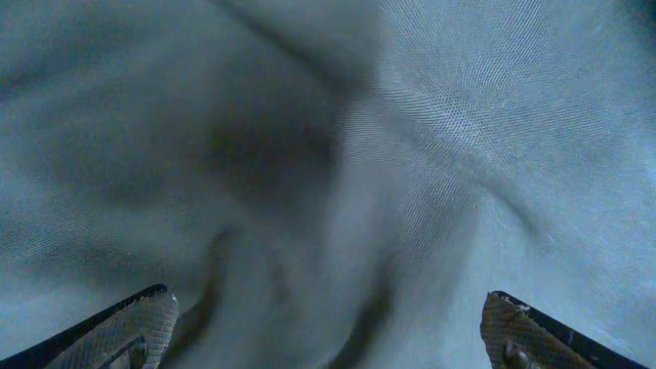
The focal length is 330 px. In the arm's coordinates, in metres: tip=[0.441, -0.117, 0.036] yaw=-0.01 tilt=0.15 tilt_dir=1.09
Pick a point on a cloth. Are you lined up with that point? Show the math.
Cloth: pixel (411, 136)
Where the gripper would land: (319, 231)
Offset right in the picture ≈ 0.036 m
Offset up in the picture ≈ 0.040 m
Picture right, in the arm's axes = (cos(yaw), sin(yaw)) = (cos(-0.01), sin(-0.01)) = (1.000, -0.010)
Picture up, in the arm's axes = (-sin(yaw), cos(yaw)) = (0.010, 1.000)
Move = offset right * picture right + offset up * picture up = 0.036 * (1.000, -0.010) + 0.040 * (0.010, 1.000) = (0.036, 0.040) m
Goal = tip + move = (0.441, -0.117) + (0.036, 0.040) = (0.477, -0.077) m
Length of the move = sqrt(0.036^2 + 0.040^2) = 0.054 m
Lined up (within 0.02 m)? 0.054 >= 0.02, so no
